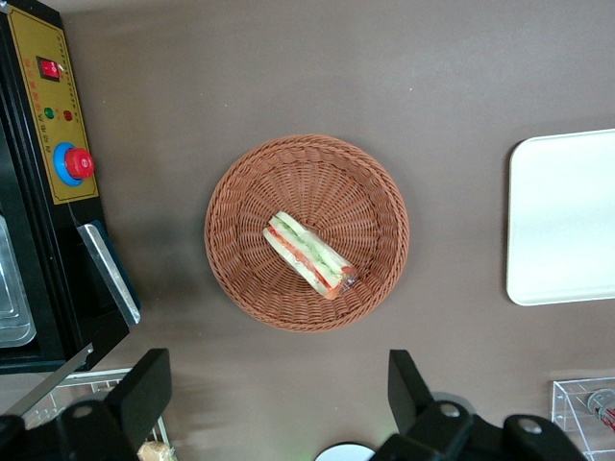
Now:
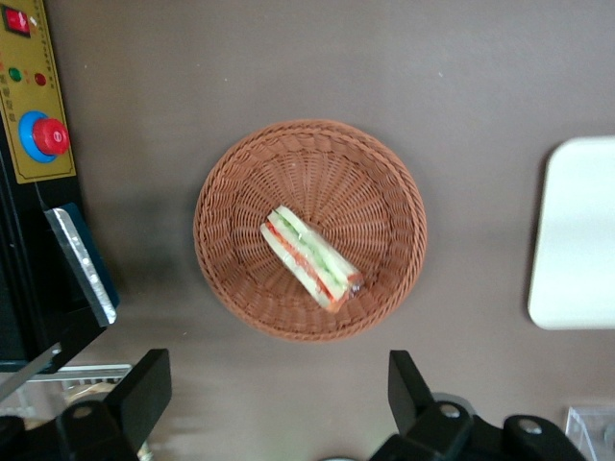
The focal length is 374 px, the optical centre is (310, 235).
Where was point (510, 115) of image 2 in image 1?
[474, 120]
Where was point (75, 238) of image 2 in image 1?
[103, 250]
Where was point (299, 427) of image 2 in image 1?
[309, 416]
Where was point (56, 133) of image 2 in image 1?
[83, 160]
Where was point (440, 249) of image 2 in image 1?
[424, 241]
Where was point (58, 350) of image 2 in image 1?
[91, 349]
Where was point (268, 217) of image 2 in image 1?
[269, 222]
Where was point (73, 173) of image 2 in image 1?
[96, 194]
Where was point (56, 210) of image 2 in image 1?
[86, 226]
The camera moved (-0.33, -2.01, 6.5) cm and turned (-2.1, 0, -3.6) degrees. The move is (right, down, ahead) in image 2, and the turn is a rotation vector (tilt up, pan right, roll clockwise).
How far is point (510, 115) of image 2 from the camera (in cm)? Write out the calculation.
Same point in image 1: (474, 120)
Lens distortion: small
Corrected for the turn = (474, 120) rotated by (2.1, 0, 3.6) degrees = (483, 116)
Parallax in x = 483 - 510 = -27 px
Pixels from centre = 483 - 310 = 173 px
Depth = (focal length * move right - pixels from centre * move ahead) / parallax = (374 * (-0.33) - 173 * 6.5) / (-27) = (-123.42 - 1124.5) / (-27) = -1247.92 / (-27) = 46.2 cm
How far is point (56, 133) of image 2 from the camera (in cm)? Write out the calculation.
Same point in image 1: (83, 160)
Lens distortion: small
Corrected for the turn = (83, 160) rotated by (2.1, 0, 3.6) degrees = (87, 131)
Parallax in x = 87 - 56 = 31 px
Pixels from centre = 87 - 310 = -223 px
Depth = (focal length * move right - pixels from centre * move ahead) / parallax = (374 * (-0.33) - (-223) * 6.5) / 31 = (-123.42 - (-1449.5)) / 31 = 1326.08 / 31 = 42.8 cm
